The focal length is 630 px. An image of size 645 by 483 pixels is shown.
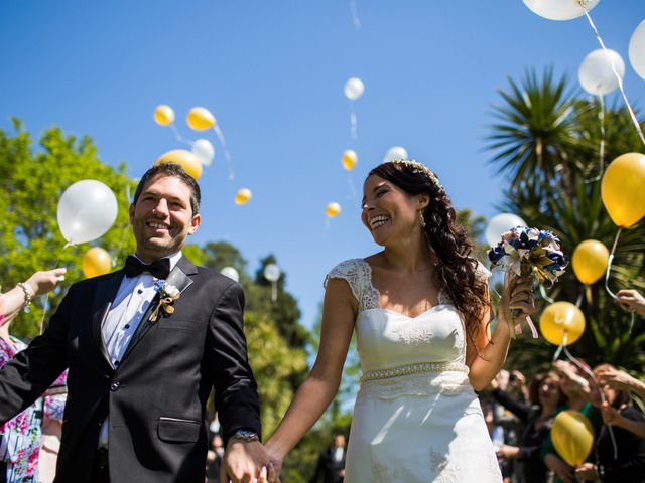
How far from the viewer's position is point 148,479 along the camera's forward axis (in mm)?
2240

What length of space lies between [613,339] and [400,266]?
1006 centimetres

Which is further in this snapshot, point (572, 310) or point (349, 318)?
point (572, 310)

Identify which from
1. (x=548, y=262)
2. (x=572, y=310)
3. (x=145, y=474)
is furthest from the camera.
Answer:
(x=572, y=310)

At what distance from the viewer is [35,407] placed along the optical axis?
12.2ft

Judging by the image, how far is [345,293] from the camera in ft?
9.60

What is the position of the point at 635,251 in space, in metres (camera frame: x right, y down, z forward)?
(6.28, 0.19, 12.74)

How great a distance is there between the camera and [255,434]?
2.29 meters

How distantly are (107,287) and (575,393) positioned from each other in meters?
4.56

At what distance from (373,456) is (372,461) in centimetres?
2

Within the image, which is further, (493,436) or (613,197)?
(493,436)

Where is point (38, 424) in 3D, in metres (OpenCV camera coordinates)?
(-1.66, 1.07, 3.71)

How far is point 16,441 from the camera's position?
334cm

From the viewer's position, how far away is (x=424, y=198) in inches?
126

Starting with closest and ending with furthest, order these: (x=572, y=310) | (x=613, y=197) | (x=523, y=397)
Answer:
(x=613, y=197)
(x=572, y=310)
(x=523, y=397)

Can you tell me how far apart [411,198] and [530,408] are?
4483 mm

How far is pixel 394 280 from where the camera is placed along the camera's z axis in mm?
3029

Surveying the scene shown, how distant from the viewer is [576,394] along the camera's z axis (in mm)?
5715

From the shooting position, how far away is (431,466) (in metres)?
2.58

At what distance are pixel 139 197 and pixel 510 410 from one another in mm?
5205

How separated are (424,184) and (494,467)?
1.35m

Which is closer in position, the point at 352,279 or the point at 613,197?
the point at 352,279

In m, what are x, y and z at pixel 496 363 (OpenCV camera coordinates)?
(0.79, 0.56, 2.90)
